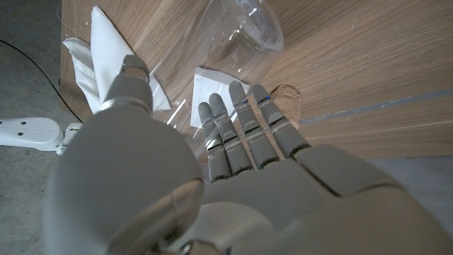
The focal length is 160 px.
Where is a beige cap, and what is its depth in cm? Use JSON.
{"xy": [287, 99], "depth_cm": 28.8}
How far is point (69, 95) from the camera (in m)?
0.545
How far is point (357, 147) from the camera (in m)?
0.440
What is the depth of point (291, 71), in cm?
27.5
